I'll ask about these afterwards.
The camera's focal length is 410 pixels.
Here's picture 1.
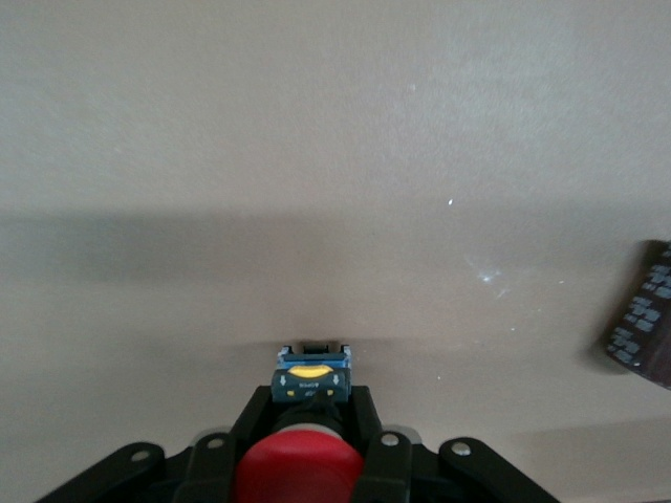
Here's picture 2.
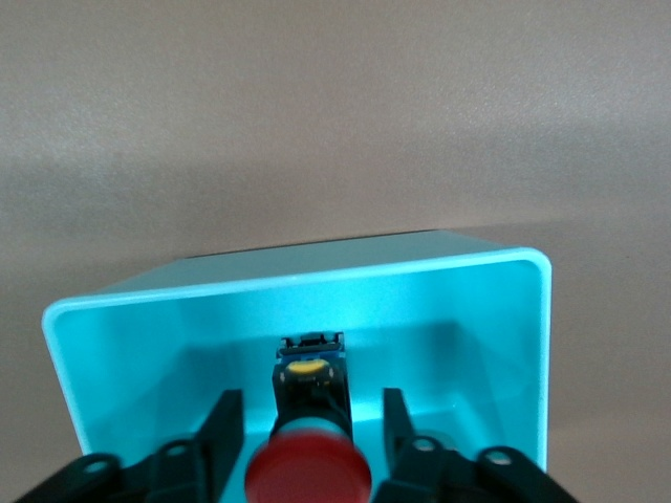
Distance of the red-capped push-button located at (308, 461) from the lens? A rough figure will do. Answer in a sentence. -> The depth of the red-capped push-button located at (308, 461) is 11 cm.
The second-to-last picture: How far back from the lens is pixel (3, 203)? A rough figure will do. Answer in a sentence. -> The z-distance from the camera to pixel (3, 203) is 17 cm.
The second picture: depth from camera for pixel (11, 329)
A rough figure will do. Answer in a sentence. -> The distance from the camera to pixel (11, 329) comes out to 18 cm.
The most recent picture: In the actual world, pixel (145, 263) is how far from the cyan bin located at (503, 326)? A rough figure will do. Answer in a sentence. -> Between pixel (145, 263) and the cyan bin located at (503, 326), the distance is 15 cm.
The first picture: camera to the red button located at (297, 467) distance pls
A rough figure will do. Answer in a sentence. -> As far as I can tell, the red button located at (297, 467) is 11 cm from the camera.
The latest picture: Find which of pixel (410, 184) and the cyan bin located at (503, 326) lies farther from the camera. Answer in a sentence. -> Checking pixel (410, 184) against the cyan bin located at (503, 326), the farther from the camera turns out to be pixel (410, 184).
